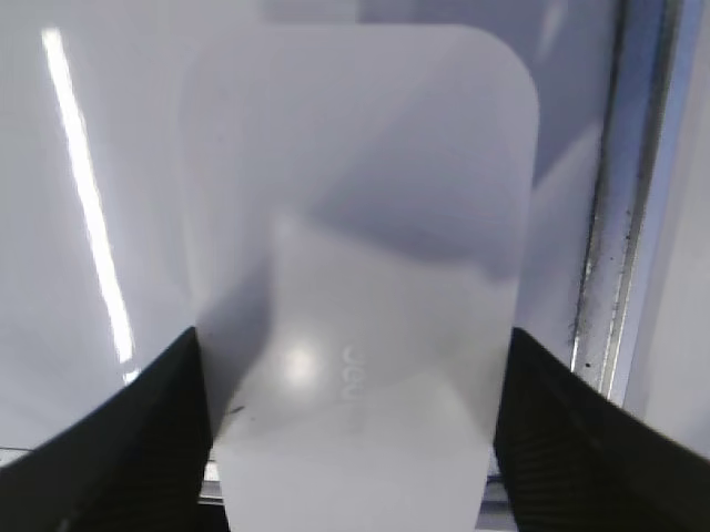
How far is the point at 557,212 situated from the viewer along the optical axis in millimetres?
160

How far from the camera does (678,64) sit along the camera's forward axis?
0.14m

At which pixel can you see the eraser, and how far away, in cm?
[355, 166], 9.1 cm

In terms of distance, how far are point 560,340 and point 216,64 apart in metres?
0.14

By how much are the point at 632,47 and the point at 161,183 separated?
13.8 centimetres

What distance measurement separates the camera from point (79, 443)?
75mm

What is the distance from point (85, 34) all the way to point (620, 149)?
0.498 ft

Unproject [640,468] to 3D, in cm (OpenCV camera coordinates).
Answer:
(3.6, 2.8, 6.9)

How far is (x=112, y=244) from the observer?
0.595 feet

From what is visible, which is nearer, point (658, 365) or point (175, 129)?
point (175, 129)

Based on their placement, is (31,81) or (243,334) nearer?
(243,334)

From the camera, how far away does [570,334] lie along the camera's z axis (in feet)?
0.58

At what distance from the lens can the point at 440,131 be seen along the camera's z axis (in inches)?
3.49

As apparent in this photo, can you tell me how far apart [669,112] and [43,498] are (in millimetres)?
158

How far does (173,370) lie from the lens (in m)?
0.10

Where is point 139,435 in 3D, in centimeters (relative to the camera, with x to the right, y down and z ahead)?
(-3.1, 2.7, 7.7)

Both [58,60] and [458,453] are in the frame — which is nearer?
[458,453]

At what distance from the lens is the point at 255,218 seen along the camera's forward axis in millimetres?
94
